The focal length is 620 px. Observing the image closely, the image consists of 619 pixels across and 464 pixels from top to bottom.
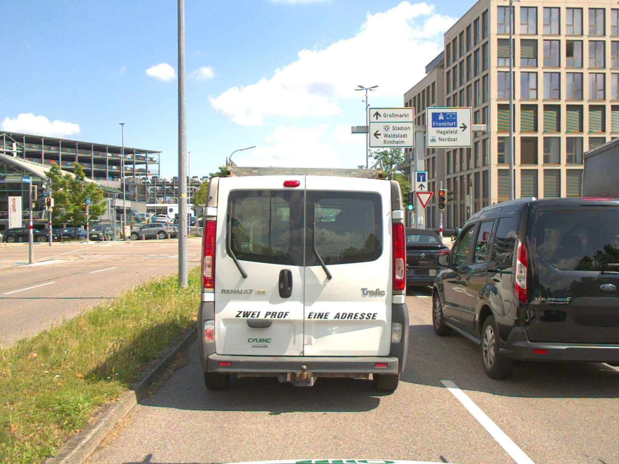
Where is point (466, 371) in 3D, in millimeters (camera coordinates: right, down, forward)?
(1732, 1467, 6890)

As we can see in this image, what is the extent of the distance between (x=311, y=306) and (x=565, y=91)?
73832 millimetres

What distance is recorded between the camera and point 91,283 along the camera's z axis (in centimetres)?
1732

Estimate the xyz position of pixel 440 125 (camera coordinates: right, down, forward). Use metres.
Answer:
(6.02, -4.65, 28.59)

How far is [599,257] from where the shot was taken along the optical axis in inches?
244

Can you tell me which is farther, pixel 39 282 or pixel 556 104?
pixel 556 104

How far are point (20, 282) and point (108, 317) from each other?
10.7 meters

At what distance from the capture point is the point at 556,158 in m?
71.6

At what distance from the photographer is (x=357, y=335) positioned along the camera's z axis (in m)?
5.27

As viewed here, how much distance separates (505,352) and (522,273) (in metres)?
0.80

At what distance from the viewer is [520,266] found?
6.07 m

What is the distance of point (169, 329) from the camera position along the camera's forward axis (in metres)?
8.02

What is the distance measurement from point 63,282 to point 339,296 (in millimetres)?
14612

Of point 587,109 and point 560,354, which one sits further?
point 587,109

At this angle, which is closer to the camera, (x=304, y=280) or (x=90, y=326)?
(x=304, y=280)

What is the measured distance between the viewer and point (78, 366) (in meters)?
6.11

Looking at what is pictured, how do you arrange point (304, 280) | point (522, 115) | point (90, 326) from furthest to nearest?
1. point (522, 115)
2. point (90, 326)
3. point (304, 280)

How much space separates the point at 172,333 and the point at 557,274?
462cm

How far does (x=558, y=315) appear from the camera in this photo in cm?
573

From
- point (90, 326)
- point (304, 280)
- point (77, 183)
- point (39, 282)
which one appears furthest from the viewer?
point (77, 183)

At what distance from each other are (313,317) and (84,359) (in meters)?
2.56

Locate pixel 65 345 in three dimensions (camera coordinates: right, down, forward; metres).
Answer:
(-2.76, 1.23, 7.08)

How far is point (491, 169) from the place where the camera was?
70603 millimetres
